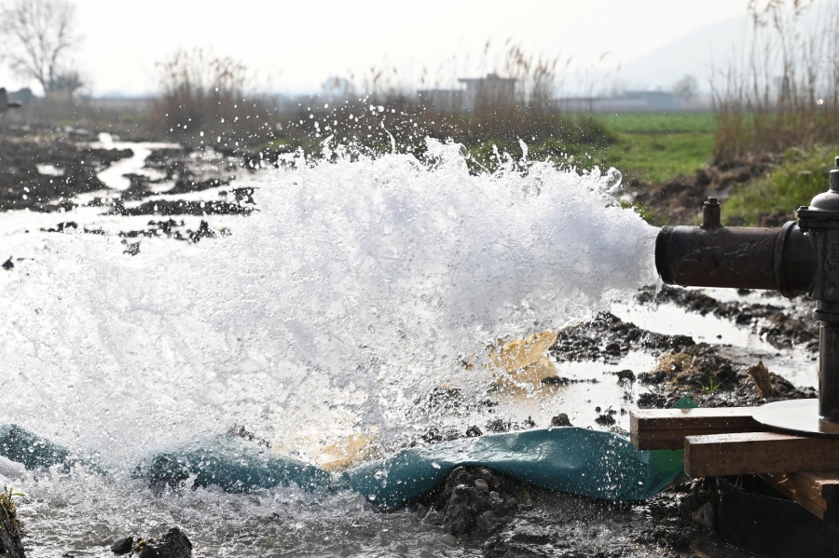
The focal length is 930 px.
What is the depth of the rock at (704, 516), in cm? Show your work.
Endpoints: (709, 502), (709, 530)
Real span ≈ 11.9 cm
Span in pixels = 530 - 502 = 28 px
Distance = focal length · real span / span in pixels = 930 · 11.9 / 28 = 395.2 cm
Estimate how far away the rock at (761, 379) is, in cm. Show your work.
Endpoints: (756, 365), (769, 396)
Real span ≈ 19.8 cm
Span in pixels = √((769 - 756)² + (396 - 365)²) = 34 px
Distance = focal length · real span / span in pixels = 930 · 19.8 / 34 = 541.6 cm
